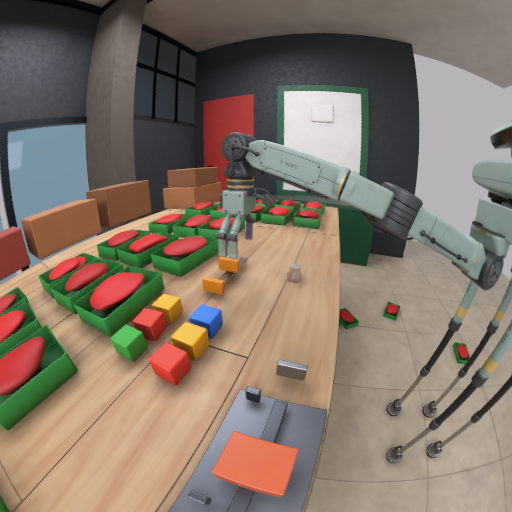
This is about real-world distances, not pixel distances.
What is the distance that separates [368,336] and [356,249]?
1.333 meters

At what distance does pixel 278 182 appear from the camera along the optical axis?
3.012m

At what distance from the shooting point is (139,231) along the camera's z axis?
34.79 inches

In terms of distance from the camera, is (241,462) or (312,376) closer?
(241,462)

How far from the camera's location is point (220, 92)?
8.972 ft

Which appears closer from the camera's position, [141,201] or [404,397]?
[404,397]

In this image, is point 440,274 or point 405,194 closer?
point 405,194

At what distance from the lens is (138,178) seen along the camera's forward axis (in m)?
2.371

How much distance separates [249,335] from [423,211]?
416mm

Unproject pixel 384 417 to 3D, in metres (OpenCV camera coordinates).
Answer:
(0.709, 0.891, 0.837)

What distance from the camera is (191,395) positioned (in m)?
0.274

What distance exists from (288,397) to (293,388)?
0.061 ft

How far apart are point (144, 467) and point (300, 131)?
3223 mm

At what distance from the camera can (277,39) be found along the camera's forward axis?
6.929ft

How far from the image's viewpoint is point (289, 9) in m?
1.419

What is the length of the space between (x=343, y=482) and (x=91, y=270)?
1.292 m

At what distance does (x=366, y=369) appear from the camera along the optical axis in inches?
46.46

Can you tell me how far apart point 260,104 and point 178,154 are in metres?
1.436

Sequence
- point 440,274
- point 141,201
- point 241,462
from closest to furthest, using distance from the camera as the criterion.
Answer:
point 241,462, point 141,201, point 440,274

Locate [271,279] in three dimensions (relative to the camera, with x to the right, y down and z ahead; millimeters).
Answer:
(42, 64, 601)

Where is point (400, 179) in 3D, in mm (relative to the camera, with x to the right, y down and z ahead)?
(1955, -1035, 2413)

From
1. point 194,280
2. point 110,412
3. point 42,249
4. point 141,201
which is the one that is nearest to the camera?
point 110,412

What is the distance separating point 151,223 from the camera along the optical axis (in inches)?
39.52
